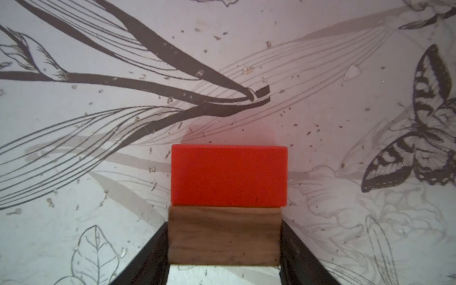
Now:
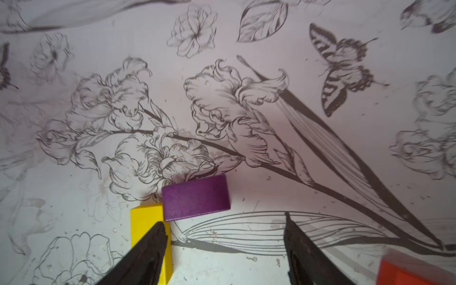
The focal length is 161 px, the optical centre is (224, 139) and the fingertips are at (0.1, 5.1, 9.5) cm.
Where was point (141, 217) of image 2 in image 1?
out of view
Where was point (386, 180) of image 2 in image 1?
[165, 31]
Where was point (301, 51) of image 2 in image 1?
out of view
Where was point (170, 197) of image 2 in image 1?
out of view
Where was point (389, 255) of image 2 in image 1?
[188, 133]
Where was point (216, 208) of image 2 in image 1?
out of view
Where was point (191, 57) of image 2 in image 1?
out of view
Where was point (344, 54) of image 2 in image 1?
out of view
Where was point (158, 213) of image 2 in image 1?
out of view
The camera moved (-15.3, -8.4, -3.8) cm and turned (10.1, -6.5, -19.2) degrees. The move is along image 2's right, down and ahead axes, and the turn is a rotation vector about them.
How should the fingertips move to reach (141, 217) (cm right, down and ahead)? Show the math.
Same point in image 1: out of view, so can't triangulate
Estimated depth ≈ 14.3 cm
Right of the camera ≈ -7.3 cm
Down from the camera ≈ 6.4 cm
From the fingertips = (right, down, depth) - fingertips = (-7.3, 6.4, 14.3) - (0.1, 5.1, 9.5) = (-7.4, 1.3, 4.8) cm
Between the fingers? no
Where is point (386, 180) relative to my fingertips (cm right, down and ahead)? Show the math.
Same point in image 1: (165, 31)
Lens distortion: small
Without the rotation = (165, 31) rotated by (-10.1, 6.5, 19.2) degrees = (219, 61)
Shift in x = 219 - 386 = -167 px
Pixels from centre = 219 - 224 = -5 px
Depth = (focal length × move right - pixels from centre × move ahead) / shift = (161 × (-15.3) - (-5) × (-3.8)) / (-167) = (-2463.3 - 19) / (-167) = -2482.3 / (-167) = 14.9 cm
Right of the camera ≈ 15.1 cm
Down from the camera ≈ 3.5 cm
From the fingertips = (right, down, depth) - fingertips = (15.1, 3.5, 14.9) - (0.1, 5.1, 9.5) = (15.0, -1.6, 5.4) cm
Between the fingers? no
